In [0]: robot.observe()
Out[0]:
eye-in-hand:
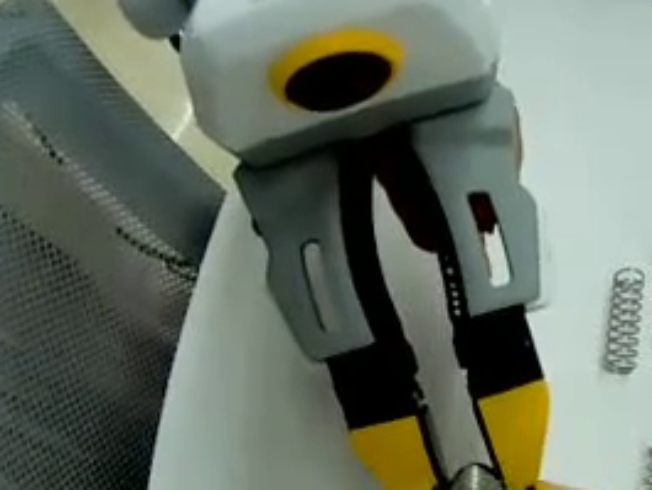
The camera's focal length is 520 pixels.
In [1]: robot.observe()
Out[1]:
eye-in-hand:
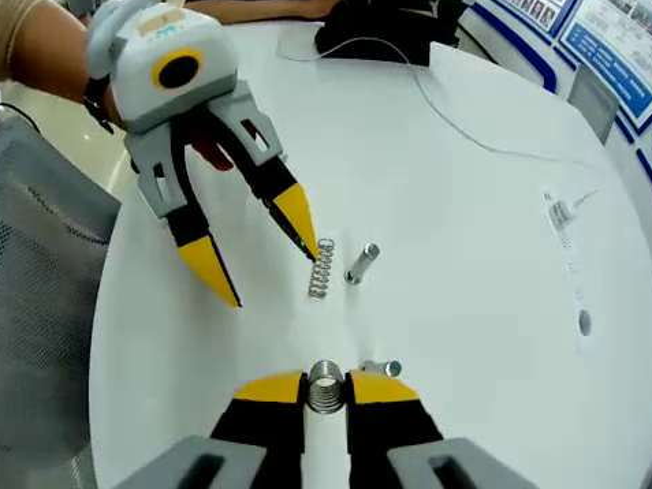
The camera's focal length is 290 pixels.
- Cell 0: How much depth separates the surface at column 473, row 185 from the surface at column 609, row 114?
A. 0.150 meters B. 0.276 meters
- A. 0.150 meters
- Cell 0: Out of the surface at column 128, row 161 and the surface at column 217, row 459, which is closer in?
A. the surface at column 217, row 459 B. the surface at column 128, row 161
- A. the surface at column 217, row 459
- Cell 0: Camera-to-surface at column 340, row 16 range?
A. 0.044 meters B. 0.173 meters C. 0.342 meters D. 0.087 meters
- D. 0.087 meters
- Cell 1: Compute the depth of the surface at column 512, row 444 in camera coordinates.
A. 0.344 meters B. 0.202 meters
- B. 0.202 meters
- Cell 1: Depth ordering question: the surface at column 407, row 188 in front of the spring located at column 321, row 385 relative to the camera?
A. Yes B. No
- B. No
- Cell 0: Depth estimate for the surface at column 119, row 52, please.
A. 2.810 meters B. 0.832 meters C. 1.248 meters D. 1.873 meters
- D. 1.873 meters
